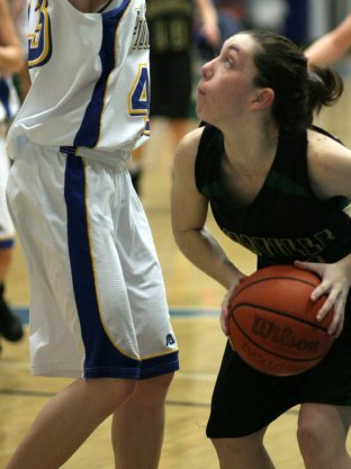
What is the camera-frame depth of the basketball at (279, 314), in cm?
501.0
